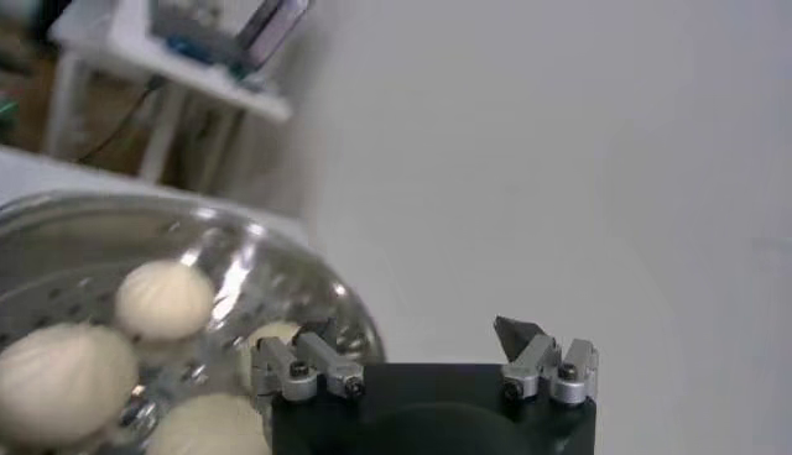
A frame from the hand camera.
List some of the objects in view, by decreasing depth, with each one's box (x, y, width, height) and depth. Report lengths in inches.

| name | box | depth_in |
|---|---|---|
| white steamed bun | [238, 321, 61, 71] | 14.2 |
| white steamed bun | [115, 261, 99, 80] | 13.6 |
| white steamed bun | [146, 394, 125, 61] | 10.6 |
| white steamed bun | [0, 324, 139, 124] | 9.8 |

